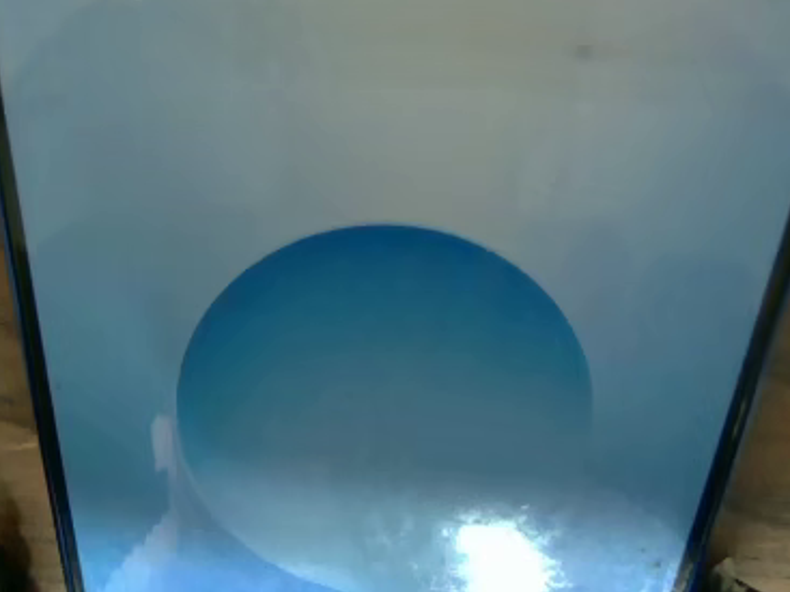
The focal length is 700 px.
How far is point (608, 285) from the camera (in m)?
0.069
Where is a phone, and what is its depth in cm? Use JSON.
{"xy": [407, 203], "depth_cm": 6.6}
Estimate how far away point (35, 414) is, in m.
0.078
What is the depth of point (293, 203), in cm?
6.6
